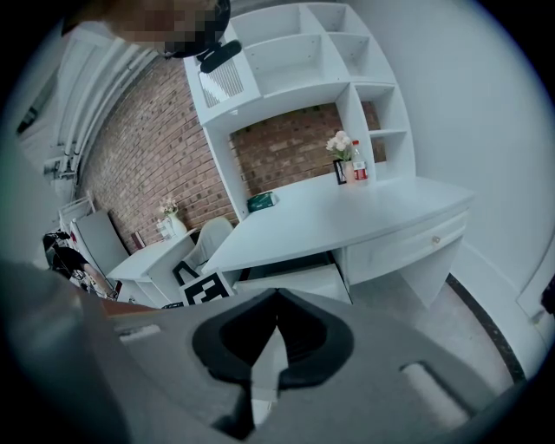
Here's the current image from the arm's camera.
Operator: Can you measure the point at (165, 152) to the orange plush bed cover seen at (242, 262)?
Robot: not in this picture
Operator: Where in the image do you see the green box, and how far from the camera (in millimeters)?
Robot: (261, 201), 754 millimeters
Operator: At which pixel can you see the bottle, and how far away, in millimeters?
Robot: (355, 160), 562 millimeters
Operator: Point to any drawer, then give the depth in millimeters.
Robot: (298, 280), 390 millimeters
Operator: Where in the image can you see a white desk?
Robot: (347, 218)
